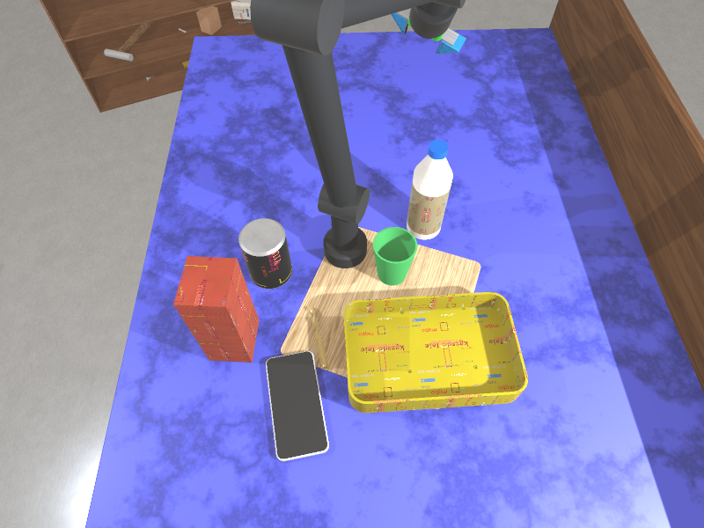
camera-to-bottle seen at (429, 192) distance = 0.81 metres
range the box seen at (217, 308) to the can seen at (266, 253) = 0.16 metres
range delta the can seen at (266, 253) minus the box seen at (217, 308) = 0.14 metres
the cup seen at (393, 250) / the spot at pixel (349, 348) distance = 0.19 metres
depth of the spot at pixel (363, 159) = 1.03 metres
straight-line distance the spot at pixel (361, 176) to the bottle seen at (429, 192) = 0.23 metres
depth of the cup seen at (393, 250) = 0.87 metres
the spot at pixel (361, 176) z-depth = 1.01 metres
